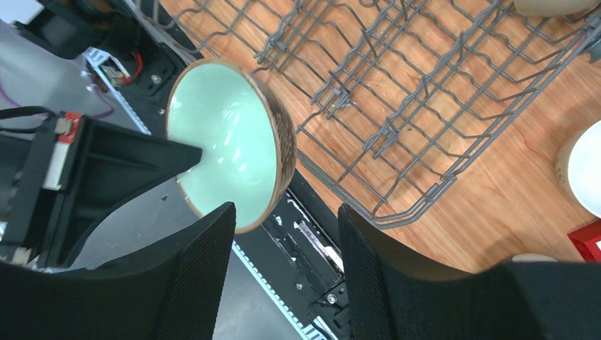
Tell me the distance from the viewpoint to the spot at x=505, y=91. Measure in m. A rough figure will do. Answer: Approx. 0.38 m.
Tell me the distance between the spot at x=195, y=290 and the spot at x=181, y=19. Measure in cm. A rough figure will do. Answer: Approx. 49 cm.
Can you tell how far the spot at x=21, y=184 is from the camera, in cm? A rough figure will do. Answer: Approx. 18 cm.
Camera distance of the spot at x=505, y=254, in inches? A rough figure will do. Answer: Approx. 15 in.
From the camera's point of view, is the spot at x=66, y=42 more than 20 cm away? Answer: Yep.
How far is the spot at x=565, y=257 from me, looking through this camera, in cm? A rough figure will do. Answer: Approx. 38 cm.
